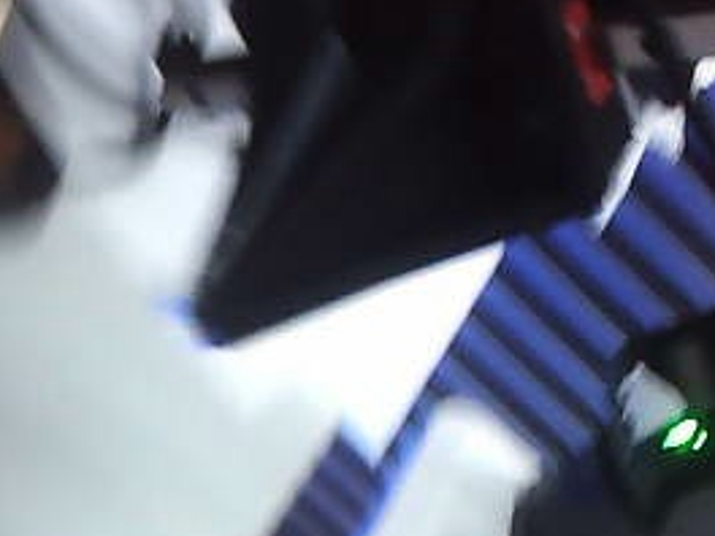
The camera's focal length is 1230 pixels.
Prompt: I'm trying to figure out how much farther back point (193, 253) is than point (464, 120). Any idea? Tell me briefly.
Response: 0.328 m behind.

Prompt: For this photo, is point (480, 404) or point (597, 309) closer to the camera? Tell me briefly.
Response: It looks like point (480, 404) is nearer.

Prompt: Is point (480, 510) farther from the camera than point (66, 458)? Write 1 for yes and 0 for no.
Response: 1

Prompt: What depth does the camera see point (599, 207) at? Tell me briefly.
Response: Depth: 0.244 m.

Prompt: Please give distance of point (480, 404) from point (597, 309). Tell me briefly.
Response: Best guess: 0.149 m.

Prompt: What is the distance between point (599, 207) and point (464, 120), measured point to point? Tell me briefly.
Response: Estimated: 0.033 m.

